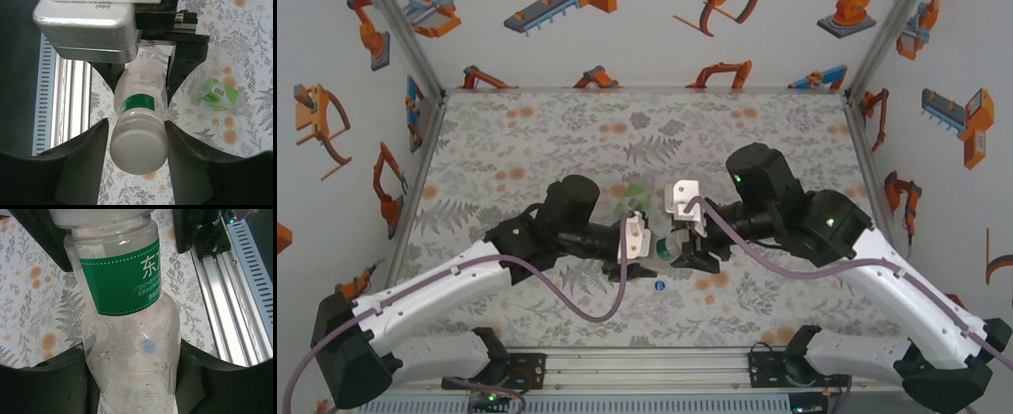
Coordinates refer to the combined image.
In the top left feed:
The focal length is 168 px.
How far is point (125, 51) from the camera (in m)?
0.074
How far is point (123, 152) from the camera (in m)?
0.110
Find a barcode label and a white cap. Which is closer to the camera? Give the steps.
Barcode label: pixel (220, 94), depth: about 39.9 cm
White cap: pixel (138, 149), depth: about 10.9 cm
Compare the depths: 10.9 < 39.9
Closer: white cap
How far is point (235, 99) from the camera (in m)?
0.401
